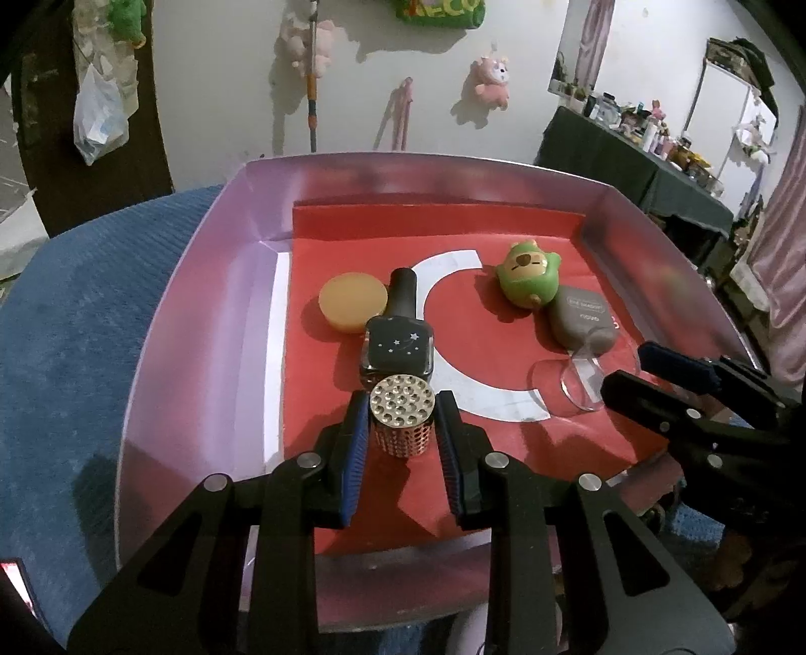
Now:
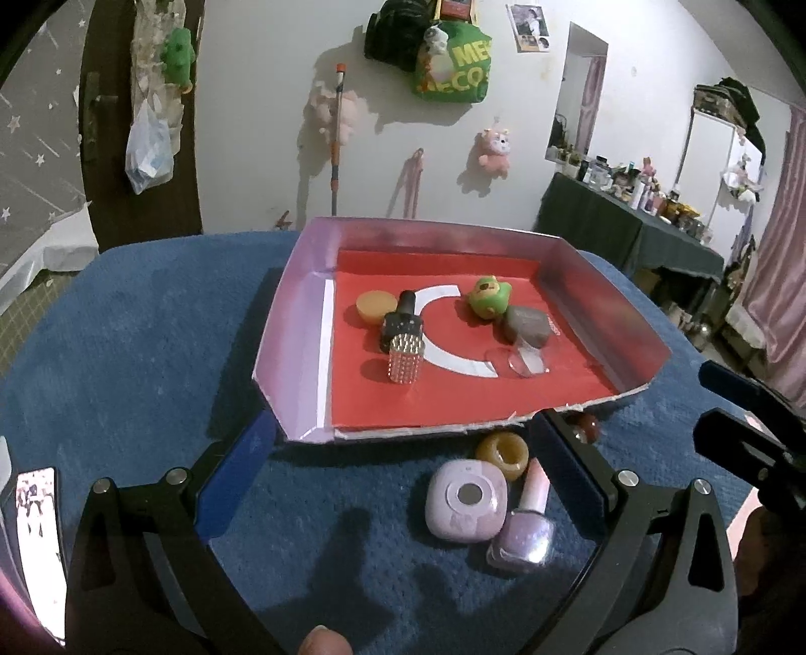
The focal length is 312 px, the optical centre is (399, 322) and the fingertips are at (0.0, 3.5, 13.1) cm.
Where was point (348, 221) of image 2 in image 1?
[307, 160]
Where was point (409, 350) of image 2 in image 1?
[408, 411]
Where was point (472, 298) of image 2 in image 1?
[504, 276]
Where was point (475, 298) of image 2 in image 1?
[509, 278]
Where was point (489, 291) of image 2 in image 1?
[532, 269]
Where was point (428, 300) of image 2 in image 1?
[435, 279]
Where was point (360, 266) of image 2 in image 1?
[330, 228]
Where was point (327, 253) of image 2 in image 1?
[279, 210]
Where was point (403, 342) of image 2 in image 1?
[398, 393]
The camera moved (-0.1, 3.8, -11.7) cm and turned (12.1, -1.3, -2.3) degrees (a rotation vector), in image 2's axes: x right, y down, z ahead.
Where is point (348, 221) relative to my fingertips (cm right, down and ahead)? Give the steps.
Match in image 1: (307, 160)
Lens distortion: too large to triangulate
Estimated depth ≈ 31.4 cm
Right of the camera ≈ -5.4 cm
Down from the camera ≈ -10.6 cm
Offset = (right, down, depth) − fingertips = (-5.4, -10.6, 31.4) − (0.0, 3.5, 13.1) = (-5.4, -14.1, 18.3) cm
Would closing now pinch that exact spot? no
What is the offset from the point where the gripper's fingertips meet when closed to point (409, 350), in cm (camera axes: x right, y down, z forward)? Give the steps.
Match in image 1: (408, 411)
Lens distortion: small
With the camera's turn undone = (408, 411) rotated by (-12.1, 1.3, 2.3) degrees = (411, 489)
Parallax in y = 489 − 350 = 139 px
Pixels from centre = 489 − 322 = 167 px
Depth = (focal length × move down − pixels from centre × move ahead) ÷ parallax = (312 × 3.8 − 167 × (-11.7)) ÷ 139 = (1185.6 − (-1953.9)) ÷ 139 = 3139.5 ÷ 139 = 22.6 cm
Right of the camera = (x − centre x) × depth ÷ focal length = (409 − 399) × 22.6 ÷ 312 = 0.7 cm
Down from the camera = (y − centre y) × depth ÷ focal length = (350 − 322) × 22.6 ÷ 312 = 2.0 cm
Offset = (right, down, depth) − fingertips = (0.7, 2.0, 22.6) − (0.0, 3.5, 13.1) = (0.7, -1.5, 9.5) cm
Would closing now pinch that exact spot? no
